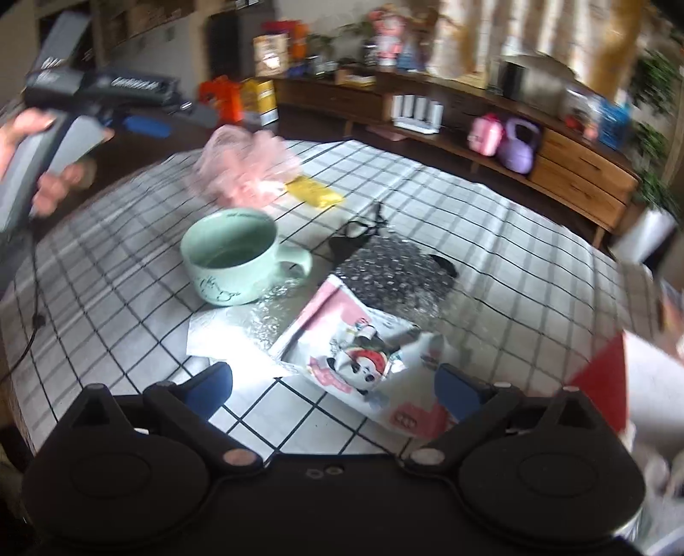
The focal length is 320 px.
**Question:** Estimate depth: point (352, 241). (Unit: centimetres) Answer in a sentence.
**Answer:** The distance between the lens and point (352, 241) is 36.3 cm.

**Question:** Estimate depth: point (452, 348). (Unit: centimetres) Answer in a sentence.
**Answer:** The distance between the lens and point (452, 348) is 24.3 cm.

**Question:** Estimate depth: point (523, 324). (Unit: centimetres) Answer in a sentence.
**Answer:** The distance between the lens and point (523, 324) is 29.9 cm.

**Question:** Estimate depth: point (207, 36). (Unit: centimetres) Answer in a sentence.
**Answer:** The distance between the lens and point (207, 36) is 184.5 cm.

